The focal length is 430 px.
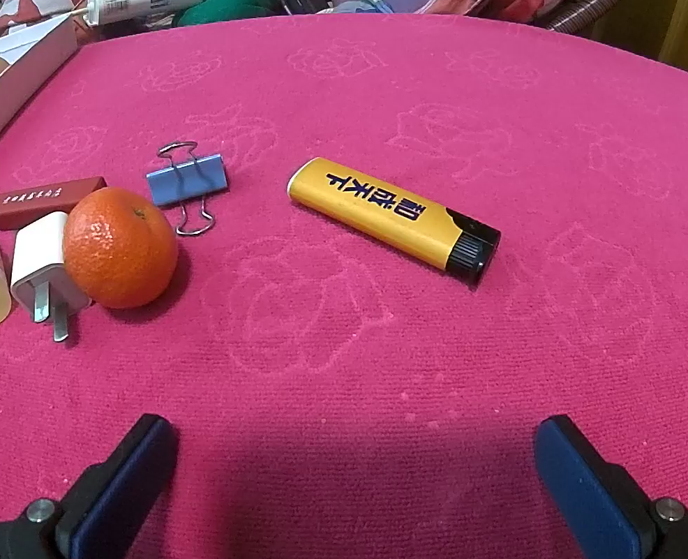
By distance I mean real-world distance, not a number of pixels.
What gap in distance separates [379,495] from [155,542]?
0.063 metres

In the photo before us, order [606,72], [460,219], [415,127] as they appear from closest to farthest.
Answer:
1. [460,219]
2. [415,127]
3. [606,72]

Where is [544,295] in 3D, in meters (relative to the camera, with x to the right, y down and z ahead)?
(0.070, 0.005, 0.139)

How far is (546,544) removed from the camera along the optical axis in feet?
0.291

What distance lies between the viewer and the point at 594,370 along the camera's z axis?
12.0 centimetres

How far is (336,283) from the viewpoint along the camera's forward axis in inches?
5.66

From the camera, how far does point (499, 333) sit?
13.0cm

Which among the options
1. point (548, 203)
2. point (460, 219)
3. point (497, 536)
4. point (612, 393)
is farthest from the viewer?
point (548, 203)

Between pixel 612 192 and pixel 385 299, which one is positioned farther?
pixel 612 192

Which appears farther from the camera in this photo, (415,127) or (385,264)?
(415,127)

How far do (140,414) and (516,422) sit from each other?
0.366 ft

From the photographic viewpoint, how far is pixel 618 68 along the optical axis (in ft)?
0.898

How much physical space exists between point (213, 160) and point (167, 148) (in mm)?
51

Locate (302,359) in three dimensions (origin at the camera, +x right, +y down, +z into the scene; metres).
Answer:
(-0.012, 0.024, 0.127)

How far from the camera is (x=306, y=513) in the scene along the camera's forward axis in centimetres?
9.9

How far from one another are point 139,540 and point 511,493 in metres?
0.103

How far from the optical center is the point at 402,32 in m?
0.287

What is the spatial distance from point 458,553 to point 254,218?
0.135m

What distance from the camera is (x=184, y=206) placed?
169mm

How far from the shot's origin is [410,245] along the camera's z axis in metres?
0.143

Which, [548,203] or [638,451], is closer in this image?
[638,451]

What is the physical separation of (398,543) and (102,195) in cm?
13.1

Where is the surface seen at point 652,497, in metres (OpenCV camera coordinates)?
(0.092, 0.065, 0.092)
